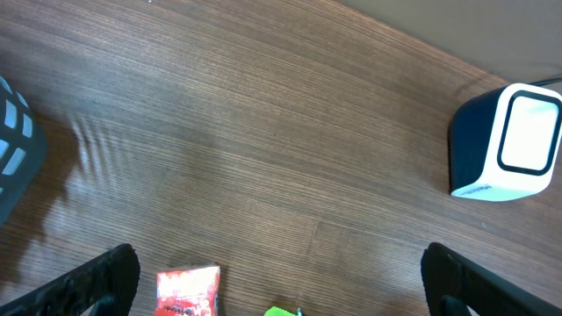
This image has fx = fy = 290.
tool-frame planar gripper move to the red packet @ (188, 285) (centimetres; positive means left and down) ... [8, 13]
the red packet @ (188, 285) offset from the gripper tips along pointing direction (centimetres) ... 9
